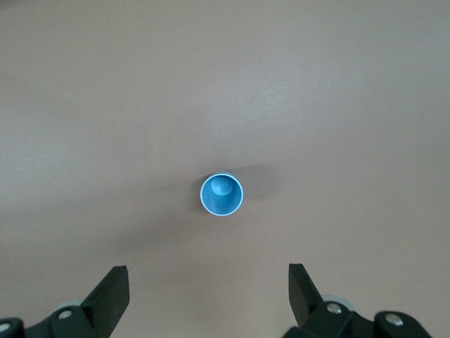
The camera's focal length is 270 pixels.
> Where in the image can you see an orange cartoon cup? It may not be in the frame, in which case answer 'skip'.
skip
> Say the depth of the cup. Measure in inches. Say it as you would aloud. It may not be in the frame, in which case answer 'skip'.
twenty-three inches
